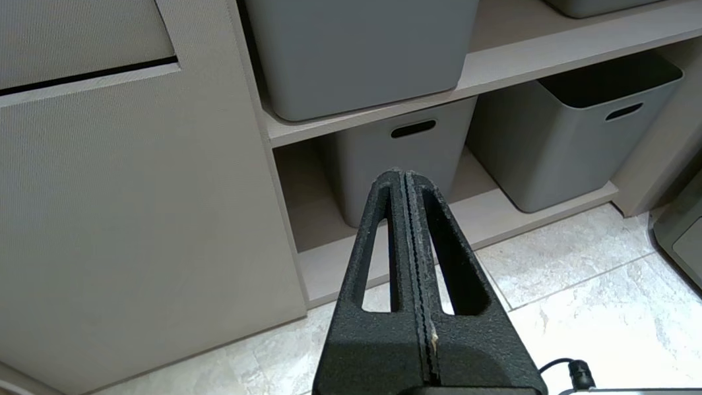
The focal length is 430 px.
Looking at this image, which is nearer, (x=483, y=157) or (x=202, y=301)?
(x=202, y=301)

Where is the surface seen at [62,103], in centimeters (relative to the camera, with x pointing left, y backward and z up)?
(24.2, -36.7, 7.9)

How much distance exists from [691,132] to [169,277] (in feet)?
3.007

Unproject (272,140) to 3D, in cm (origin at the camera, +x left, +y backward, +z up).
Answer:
(9.0, -50.0, 6.5)

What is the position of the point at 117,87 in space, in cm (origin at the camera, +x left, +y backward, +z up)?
(19.9, -37.1, 9.4)

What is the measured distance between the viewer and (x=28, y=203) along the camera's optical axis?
431 mm

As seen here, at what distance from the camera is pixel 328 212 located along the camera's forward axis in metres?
0.964

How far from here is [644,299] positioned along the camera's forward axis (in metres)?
0.834

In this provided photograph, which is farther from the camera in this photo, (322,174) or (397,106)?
(322,174)

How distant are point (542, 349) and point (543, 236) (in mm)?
261

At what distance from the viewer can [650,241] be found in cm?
92.0

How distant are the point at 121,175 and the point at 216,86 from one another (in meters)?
0.140

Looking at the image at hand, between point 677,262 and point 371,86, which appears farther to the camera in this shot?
point 677,262

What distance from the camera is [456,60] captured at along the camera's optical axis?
0.504 m

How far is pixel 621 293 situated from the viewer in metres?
0.847

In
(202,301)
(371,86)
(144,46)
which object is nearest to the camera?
(144,46)

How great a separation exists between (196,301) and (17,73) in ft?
1.327

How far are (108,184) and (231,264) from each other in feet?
0.722

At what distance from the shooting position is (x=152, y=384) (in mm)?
788

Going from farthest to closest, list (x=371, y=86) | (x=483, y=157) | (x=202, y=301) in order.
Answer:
1. (x=483, y=157)
2. (x=202, y=301)
3. (x=371, y=86)

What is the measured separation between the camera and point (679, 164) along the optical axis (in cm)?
81.9

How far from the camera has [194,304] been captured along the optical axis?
26.20 inches

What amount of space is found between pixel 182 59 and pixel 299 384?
612 millimetres
